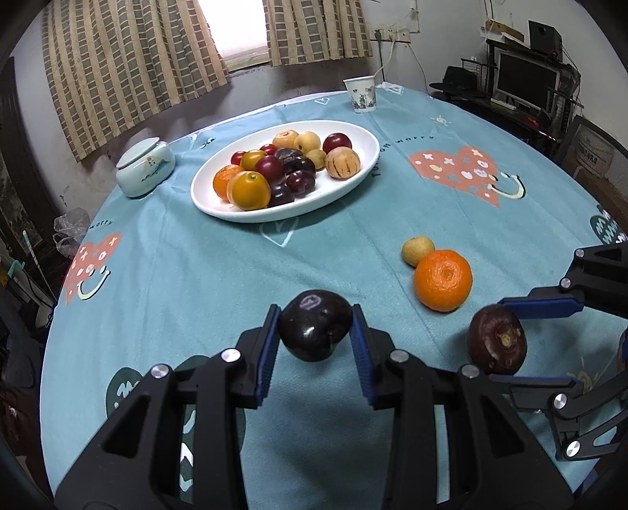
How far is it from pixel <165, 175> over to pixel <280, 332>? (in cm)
roughly 43.6 cm
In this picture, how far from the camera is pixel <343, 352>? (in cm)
It's roughly 15.0 cm from the lens.
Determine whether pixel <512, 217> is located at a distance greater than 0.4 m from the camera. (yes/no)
No.
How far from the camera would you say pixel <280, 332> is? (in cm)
About 10.5 cm from the camera.
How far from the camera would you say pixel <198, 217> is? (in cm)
The depth is 27.5 cm.
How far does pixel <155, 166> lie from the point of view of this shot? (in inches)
Maybe 14.2 in.
